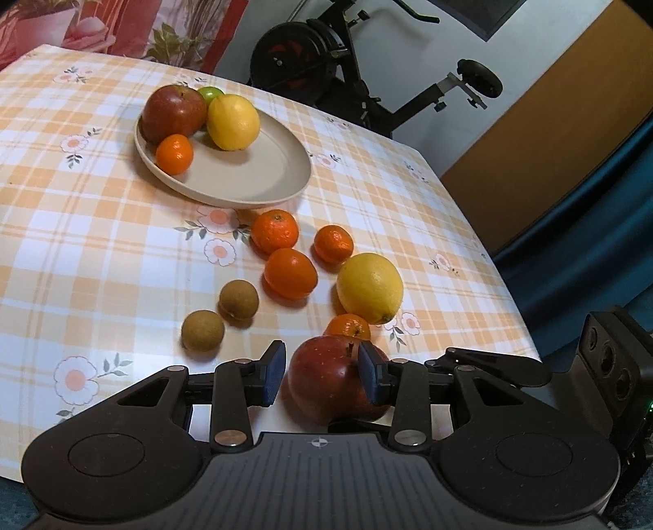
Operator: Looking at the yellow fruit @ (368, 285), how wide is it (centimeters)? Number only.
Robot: 5.6
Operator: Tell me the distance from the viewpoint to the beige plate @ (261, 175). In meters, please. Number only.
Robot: 0.308
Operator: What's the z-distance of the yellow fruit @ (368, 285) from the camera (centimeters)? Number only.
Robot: 23.5
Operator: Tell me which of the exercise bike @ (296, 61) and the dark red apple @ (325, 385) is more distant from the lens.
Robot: exercise bike
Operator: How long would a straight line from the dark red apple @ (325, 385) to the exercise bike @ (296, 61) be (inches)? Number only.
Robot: 56.7
